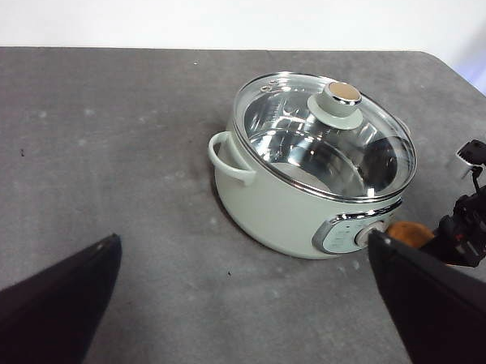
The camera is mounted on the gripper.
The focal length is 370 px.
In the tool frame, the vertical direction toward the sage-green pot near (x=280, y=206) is down.
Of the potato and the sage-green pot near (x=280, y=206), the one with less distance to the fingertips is the sage-green pot.
